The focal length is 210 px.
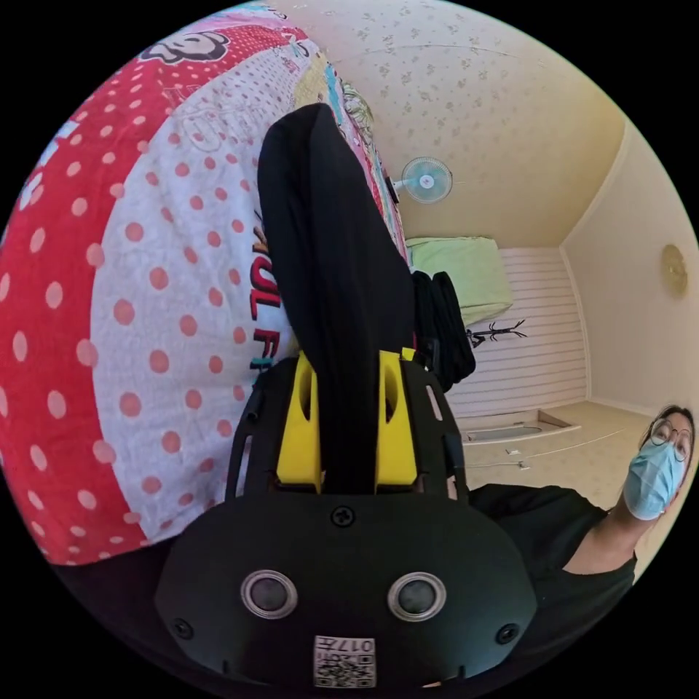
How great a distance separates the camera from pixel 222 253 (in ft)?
0.288

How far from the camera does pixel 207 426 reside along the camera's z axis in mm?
81

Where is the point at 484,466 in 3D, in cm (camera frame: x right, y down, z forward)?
(101.2, 84.0, 126.9)

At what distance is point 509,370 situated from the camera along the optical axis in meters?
2.279

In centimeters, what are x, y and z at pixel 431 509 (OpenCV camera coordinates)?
(2.2, 4.3, 4.6)

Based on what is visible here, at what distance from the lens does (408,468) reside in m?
0.065

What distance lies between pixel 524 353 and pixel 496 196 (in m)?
1.951

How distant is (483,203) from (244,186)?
2577 millimetres

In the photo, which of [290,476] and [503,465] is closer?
[290,476]

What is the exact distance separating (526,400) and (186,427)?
325.5 cm

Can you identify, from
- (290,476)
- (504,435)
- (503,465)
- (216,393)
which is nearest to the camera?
(290,476)

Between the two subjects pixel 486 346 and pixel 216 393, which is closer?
pixel 216 393

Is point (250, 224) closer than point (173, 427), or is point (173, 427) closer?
point (173, 427)

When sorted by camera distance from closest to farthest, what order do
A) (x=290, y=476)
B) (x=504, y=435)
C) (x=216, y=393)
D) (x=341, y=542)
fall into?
1. (x=341, y=542)
2. (x=290, y=476)
3. (x=216, y=393)
4. (x=504, y=435)

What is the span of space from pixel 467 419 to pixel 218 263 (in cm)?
305.7

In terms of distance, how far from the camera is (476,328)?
2406 millimetres

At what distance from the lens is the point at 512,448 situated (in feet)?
4.671

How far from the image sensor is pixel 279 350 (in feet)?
0.418

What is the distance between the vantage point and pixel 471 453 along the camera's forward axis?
154.7cm

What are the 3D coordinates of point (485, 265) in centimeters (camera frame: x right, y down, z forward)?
(165.6, -115.4, 212.6)

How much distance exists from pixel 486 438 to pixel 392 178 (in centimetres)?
263.6

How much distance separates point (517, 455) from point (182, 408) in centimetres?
203.7

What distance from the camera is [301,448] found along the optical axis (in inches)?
2.76
